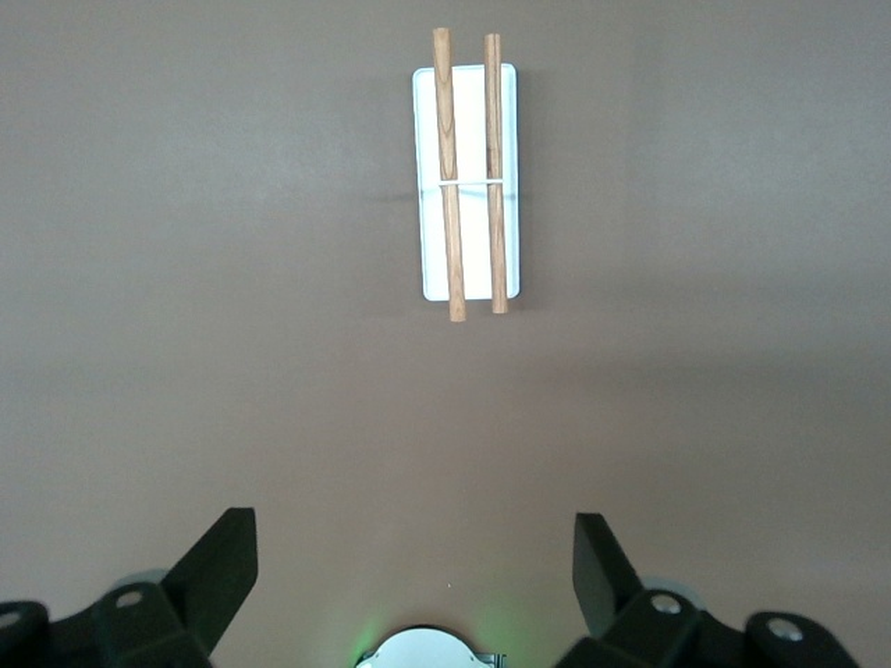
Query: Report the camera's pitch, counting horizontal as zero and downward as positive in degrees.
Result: 78 degrees
